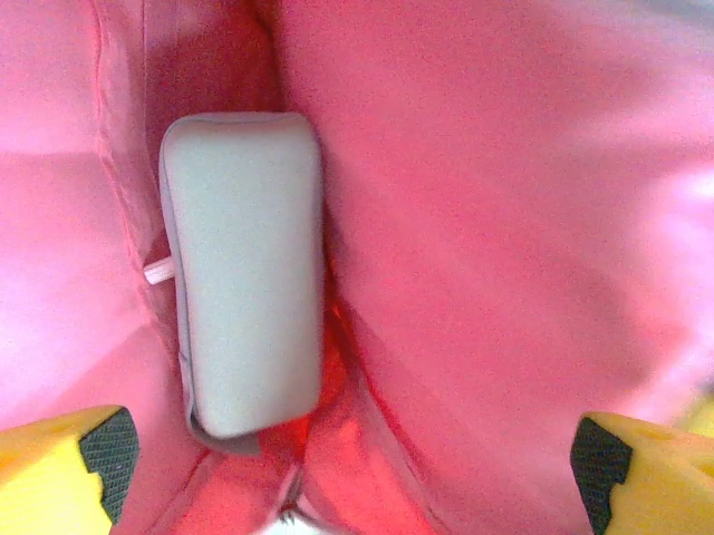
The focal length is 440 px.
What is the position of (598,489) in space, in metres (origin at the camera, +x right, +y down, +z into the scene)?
(0.049, 0.043, 0.085)

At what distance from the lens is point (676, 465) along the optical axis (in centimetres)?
6.7

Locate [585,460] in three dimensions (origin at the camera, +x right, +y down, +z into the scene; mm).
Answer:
(49, 39, 90)

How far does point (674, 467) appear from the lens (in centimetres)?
6.7

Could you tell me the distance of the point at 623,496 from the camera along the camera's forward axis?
0.256 ft

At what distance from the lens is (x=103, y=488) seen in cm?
8.4

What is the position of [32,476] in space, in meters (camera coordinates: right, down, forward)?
(-0.048, 0.031, 0.066)

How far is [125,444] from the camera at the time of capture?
91 millimetres

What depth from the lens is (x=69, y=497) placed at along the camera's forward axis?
0.07m

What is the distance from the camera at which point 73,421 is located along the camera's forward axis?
8.3 cm

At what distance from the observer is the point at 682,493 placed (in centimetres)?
6.5

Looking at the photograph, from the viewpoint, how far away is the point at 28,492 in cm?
6.5
